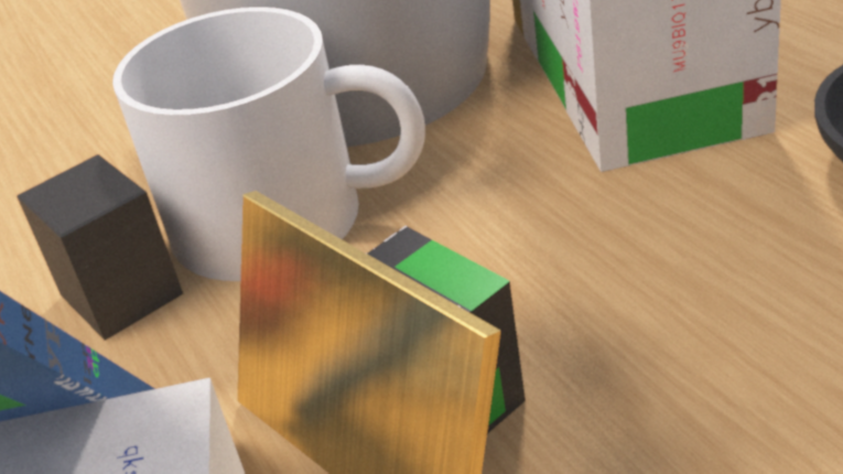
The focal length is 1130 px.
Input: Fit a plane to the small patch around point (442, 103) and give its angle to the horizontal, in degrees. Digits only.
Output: 79
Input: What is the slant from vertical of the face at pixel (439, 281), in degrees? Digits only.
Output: 90
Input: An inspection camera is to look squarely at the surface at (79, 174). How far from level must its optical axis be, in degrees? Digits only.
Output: 90
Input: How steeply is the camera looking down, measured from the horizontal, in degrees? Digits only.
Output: 37
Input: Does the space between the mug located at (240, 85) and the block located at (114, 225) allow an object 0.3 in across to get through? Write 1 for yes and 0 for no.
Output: 1
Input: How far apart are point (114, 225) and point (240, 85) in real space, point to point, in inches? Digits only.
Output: 4.1
